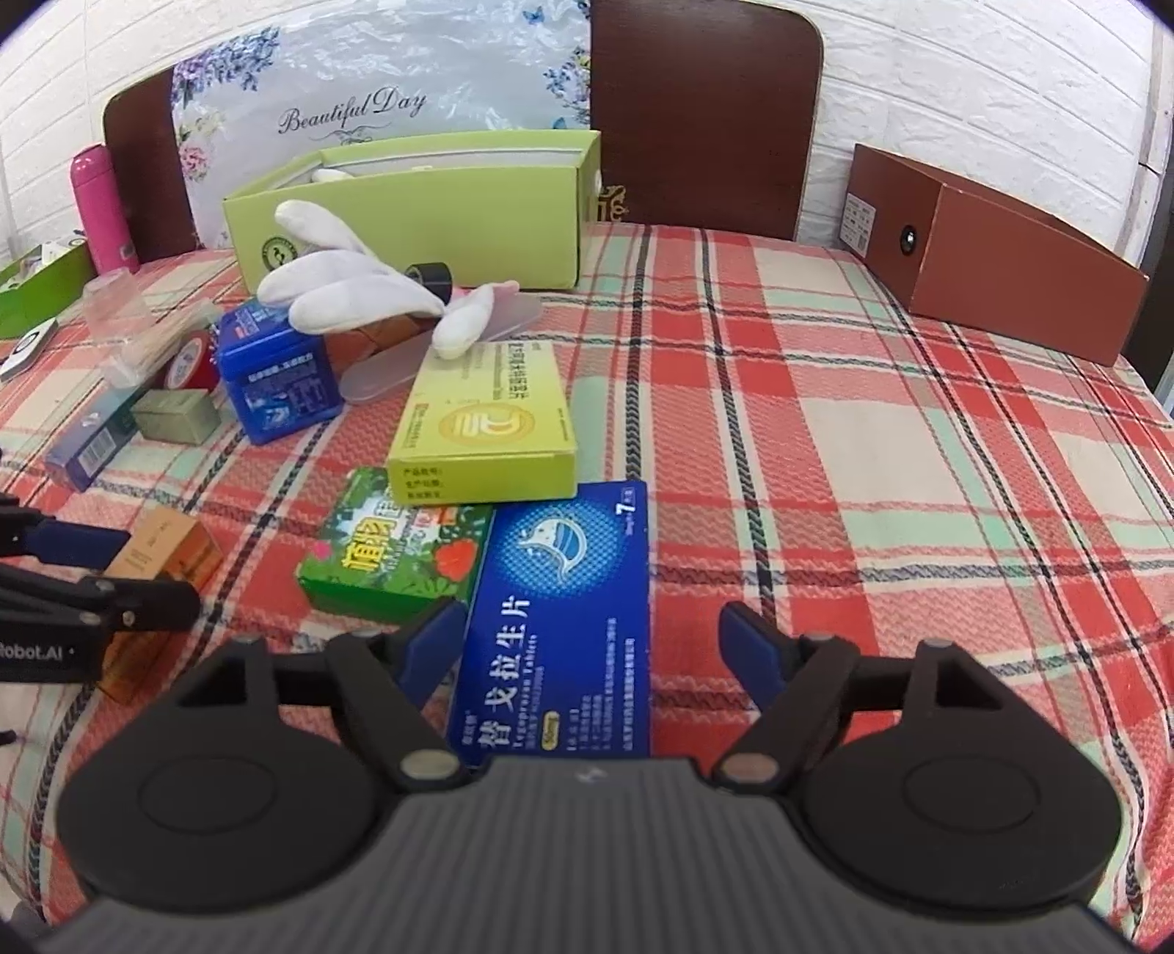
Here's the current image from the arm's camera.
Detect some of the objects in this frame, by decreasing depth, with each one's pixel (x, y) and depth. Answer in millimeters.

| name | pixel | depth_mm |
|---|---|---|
| brown wooden chair | [704, 110] | 409 |
| brown shoe box | [950, 247] | 315 |
| light green cardboard box | [502, 205] | 314 |
| small olive green box | [190, 416] | 228 |
| blue medicine box | [279, 379] | 226 |
| white bunny ear headband | [342, 285] | 224 |
| green box | [491, 423] | 198 |
| green box | [374, 558] | 173 |
| blue medicine box | [555, 660] | 138 |

